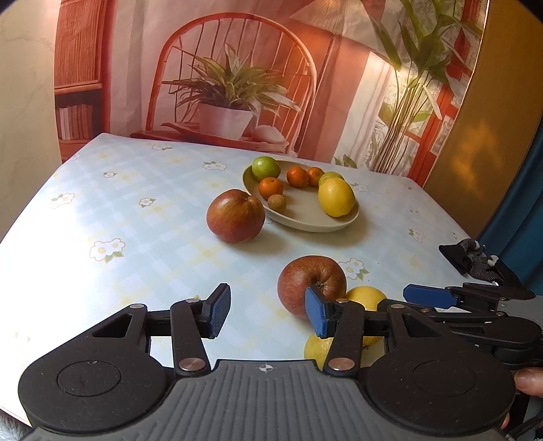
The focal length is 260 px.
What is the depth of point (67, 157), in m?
0.588
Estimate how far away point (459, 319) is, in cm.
12.9
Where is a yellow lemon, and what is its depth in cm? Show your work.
Position in the image: (336, 195)
Endpoints: (328, 178), (344, 215)
Size in the image = √((344 - 328)² + (215 - 178)²) = 40 px
Physical size ≈ 6.2 cm
Depth = focal length × physical size / size in the image = 260 × 6.2 / 40 = 40.3 cm
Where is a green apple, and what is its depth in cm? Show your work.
Position in the image: (264, 166)
Endpoints: (251, 170), (278, 165)
Size in the image = √((278 - 251)² + (170 - 165)²) = 27 px
Physical size ≈ 4.5 cm
Depth = focal length × physical size / size in the image = 260 × 4.5 / 27 = 43.3 cm
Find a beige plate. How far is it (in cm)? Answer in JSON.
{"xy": [298, 198], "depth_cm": 41.7}
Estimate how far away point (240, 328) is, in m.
0.224
